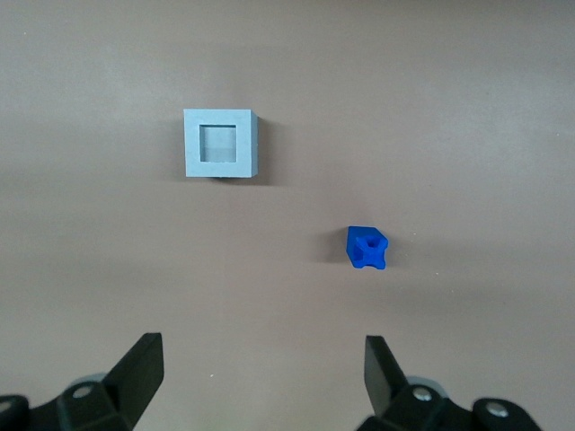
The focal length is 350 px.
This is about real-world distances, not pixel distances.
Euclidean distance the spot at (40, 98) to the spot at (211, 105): 10in
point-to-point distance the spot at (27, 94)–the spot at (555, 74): 32in
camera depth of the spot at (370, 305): 23in
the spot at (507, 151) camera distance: 21in
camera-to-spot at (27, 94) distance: 21in
